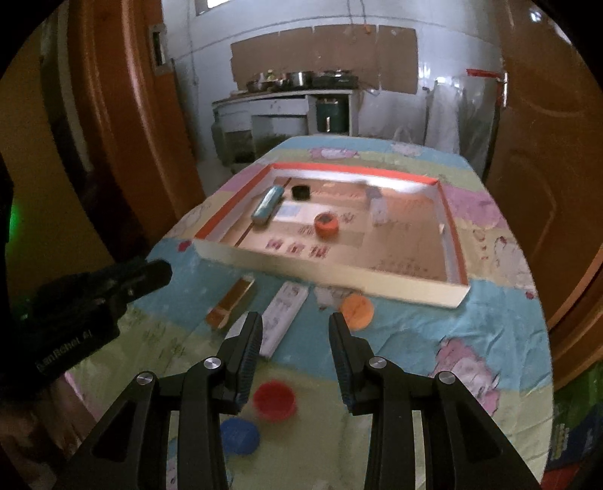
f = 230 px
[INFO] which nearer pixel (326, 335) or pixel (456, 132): Pixel (326, 335).
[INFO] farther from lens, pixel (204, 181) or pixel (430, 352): Pixel (204, 181).
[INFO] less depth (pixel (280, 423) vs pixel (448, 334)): Pixel (280, 423).
